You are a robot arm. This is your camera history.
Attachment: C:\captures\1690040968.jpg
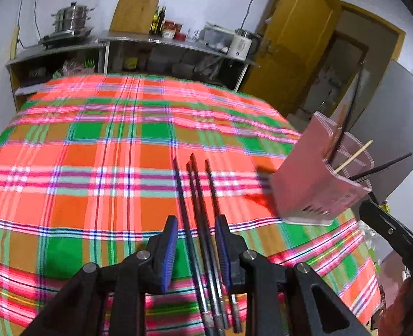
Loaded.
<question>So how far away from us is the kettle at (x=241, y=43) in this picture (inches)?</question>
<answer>40.9</answer>
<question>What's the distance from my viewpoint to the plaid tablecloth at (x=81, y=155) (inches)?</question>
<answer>7.8</answer>
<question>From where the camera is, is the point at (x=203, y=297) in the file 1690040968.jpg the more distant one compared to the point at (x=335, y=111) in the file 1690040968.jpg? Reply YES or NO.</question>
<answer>NO</answer>
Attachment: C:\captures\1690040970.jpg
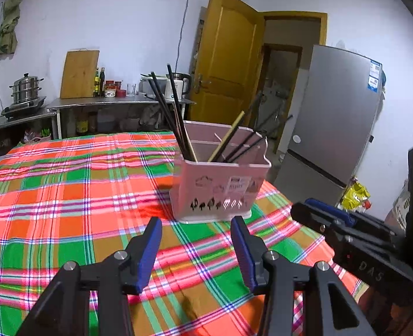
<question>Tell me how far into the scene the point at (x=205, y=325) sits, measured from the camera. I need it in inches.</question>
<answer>5.4</answer>
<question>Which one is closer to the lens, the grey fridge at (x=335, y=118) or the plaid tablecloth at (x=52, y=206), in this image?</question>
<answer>plaid tablecloth</answer>
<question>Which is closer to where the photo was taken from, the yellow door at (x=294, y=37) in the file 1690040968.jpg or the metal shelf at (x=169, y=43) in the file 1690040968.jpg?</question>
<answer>metal shelf</answer>
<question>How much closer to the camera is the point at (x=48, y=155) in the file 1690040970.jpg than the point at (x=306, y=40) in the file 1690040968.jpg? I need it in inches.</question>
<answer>32.5</answer>
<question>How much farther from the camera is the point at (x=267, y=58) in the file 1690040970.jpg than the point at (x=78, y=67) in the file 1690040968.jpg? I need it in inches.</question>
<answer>84.0</answer>
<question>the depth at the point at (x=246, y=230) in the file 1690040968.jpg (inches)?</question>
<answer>8.4</answer>
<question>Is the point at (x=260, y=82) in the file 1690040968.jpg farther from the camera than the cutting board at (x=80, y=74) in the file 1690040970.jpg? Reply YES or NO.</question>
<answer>YES</answer>
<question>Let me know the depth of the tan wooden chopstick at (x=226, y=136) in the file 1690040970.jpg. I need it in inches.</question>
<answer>10.5</answer>
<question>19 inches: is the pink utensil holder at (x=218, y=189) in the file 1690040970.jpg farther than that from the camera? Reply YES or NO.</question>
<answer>NO</answer>
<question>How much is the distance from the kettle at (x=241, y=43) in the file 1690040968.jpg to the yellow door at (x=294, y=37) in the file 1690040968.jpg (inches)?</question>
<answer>24.5</answer>
